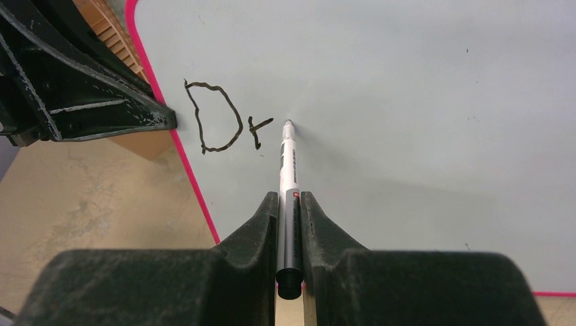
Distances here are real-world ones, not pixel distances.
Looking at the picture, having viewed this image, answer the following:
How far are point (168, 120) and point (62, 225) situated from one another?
36.4cm

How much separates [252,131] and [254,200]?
0.224ft

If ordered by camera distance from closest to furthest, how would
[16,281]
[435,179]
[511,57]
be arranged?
[511,57] → [435,179] → [16,281]

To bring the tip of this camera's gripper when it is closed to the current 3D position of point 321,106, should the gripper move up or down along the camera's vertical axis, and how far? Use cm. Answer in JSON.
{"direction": "up", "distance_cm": 5.8}

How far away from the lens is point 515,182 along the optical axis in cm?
21.9

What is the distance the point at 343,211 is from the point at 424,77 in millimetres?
125

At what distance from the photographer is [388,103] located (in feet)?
0.651

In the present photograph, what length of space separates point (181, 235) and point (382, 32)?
0.351 metres

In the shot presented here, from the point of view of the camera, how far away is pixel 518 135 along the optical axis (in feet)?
0.653

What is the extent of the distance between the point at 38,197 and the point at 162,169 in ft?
0.726

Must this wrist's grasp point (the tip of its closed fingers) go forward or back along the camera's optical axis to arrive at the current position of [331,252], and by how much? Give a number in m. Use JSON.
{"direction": "back", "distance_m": 0.075}

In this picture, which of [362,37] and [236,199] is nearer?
[362,37]

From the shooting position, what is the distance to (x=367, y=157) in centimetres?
22.4

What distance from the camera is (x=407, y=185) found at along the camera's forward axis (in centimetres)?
23.3

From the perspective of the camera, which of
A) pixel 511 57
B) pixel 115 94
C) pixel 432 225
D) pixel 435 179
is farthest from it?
pixel 432 225

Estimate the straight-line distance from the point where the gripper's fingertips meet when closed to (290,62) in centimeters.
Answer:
9.3

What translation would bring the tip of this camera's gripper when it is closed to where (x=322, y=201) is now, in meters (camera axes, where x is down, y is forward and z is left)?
(0.013, 0.103, -0.026)

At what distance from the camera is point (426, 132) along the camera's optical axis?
0.206 metres

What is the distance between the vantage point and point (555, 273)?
0.877ft

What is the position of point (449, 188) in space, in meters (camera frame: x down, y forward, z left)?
(0.016, 0.230, -0.122)

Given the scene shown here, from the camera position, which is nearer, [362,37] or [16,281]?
[362,37]

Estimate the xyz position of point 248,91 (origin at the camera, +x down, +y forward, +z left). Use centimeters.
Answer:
(-5.4, 20.6, 3.2)

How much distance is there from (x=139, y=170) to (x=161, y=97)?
0.275 m

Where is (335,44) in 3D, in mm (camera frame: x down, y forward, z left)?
(-76, 181, -26)

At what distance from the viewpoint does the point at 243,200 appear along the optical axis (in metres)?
0.263

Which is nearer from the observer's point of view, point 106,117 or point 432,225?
point 106,117

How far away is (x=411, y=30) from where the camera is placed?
0.171 meters
